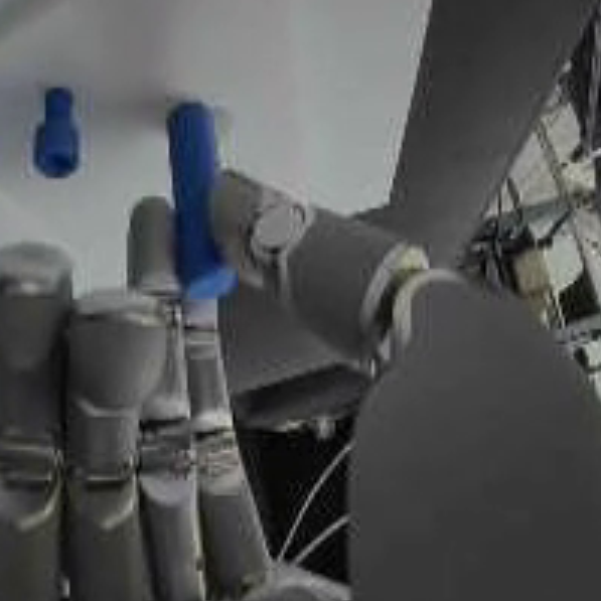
<question>Work out how far the blue peg at (x=194, y=197) is from the camera's viewpoint. [centimetres] No need to be exact. Leave out the unit.</question>
<answer>12</answer>
<question>Work out how far pixel (x=179, y=7) is from the camera's viewpoint. [centimetres] No need to be exact. Leave out the unit.</question>
<answer>10</answer>
<question>Work out how far pixel (x=40, y=80) is from the camera's viewpoint. [centimetres] No need to be exact. Leave out the unit.</question>
<answer>10</answer>
<question>Work out how far pixel (x=448, y=67) is from the camera's viewpoint. [centimetres] No need to be exact. Leave out the unit.</question>
<answer>16</answer>
<question>Work out how far pixel (x=86, y=158) is from the camera's viewpoint. [centimetres] No need to be exact. Leave out the unit.</question>
<answer>13</answer>
<question>Work out how far pixel (x=511, y=16) is from the camera's viewpoint. [centimetres] No need to be exact. Leave out the unit.</question>
<answer>14</answer>
<question>What is the distance between the camera and pixel (x=300, y=149) (centimetres)? No need to be exact. Leave out the unit.</question>
<answer>18</answer>
